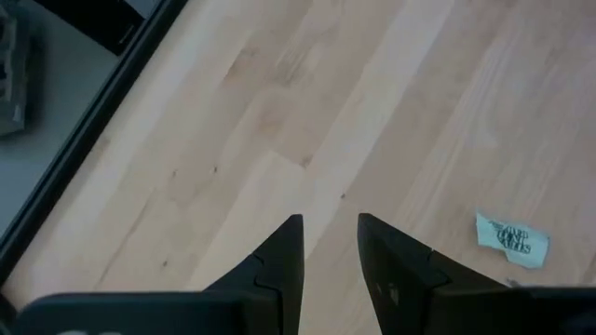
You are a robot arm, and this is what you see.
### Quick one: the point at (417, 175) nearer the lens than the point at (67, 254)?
Yes.

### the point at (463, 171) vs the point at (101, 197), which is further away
The point at (101, 197) sits farther back.

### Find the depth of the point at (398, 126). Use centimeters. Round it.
The point at (398, 126) sits about 28 cm away.

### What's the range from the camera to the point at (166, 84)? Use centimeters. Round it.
I'd estimate 36 cm.

